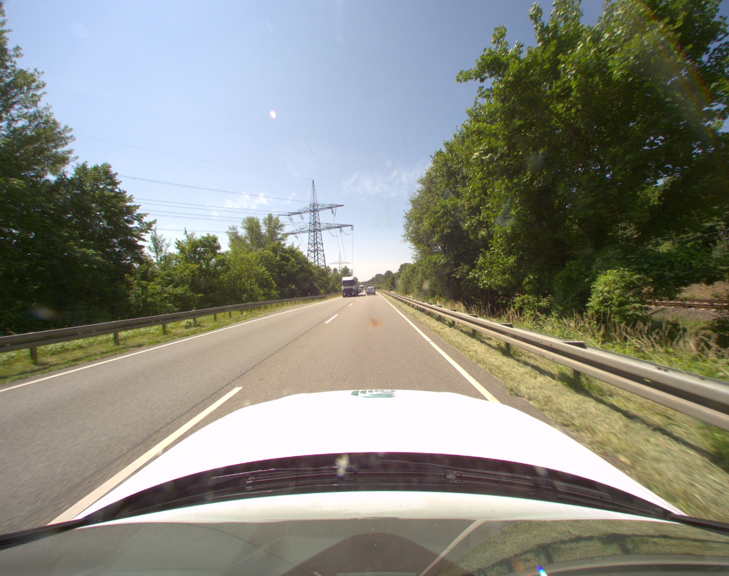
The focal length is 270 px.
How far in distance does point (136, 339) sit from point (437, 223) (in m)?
16.6

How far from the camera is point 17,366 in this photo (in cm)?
561

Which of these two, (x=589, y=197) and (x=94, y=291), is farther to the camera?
(x=94, y=291)

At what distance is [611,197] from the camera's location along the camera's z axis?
734 cm

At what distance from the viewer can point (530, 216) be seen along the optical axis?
980 centimetres

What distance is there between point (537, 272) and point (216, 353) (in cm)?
1162

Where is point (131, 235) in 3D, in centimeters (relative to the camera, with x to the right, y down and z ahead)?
(-1422, -300, 1629)

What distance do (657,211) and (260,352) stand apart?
1203 centimetres

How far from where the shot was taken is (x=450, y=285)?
20033 millimetres

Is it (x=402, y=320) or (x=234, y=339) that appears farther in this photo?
(x=402, y=320)

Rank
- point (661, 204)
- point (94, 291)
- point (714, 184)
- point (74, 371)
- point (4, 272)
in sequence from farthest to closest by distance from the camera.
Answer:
1. point (94, 291)
2. point (4, 272)
3. point (661, 204)
4. point (714, 184)
5. point (74, 371)

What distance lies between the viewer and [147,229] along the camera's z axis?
18767mm

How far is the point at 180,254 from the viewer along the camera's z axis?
24218mm

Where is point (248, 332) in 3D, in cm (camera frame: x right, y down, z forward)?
(-446, 165, 1001)

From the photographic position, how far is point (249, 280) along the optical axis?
35.6 meters

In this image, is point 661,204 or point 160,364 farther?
point 661,204

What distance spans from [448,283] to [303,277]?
35.9 meters

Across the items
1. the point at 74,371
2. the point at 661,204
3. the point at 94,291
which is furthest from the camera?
the point at 94,291

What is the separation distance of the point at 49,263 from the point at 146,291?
4489mm

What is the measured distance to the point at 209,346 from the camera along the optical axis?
7.48m

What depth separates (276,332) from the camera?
32.1 ft

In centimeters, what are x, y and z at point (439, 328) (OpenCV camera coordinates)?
(239, 144, 936)

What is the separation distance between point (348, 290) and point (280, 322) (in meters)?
40.7
